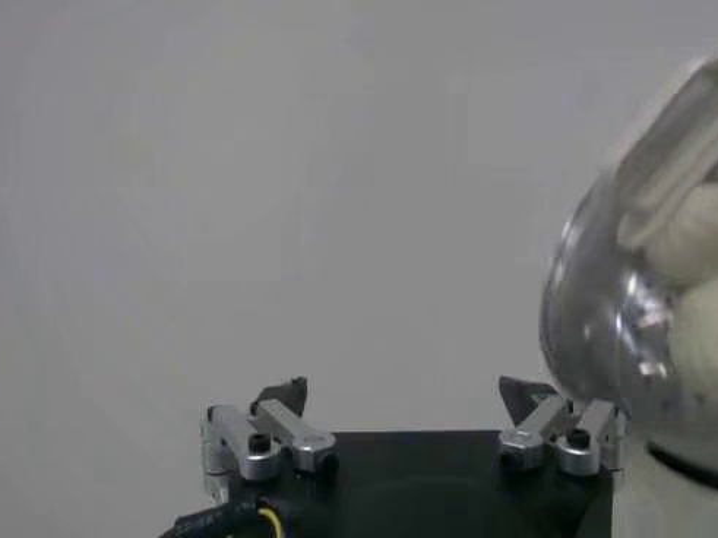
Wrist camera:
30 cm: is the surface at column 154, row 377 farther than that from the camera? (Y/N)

Y.

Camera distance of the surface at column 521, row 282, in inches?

23.0 in.

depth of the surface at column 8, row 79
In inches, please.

22.6 in.

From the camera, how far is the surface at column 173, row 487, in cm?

65.5 cm.

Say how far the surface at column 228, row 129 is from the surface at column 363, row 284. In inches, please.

9.5 in.

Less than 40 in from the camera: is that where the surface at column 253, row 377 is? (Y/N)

Y.

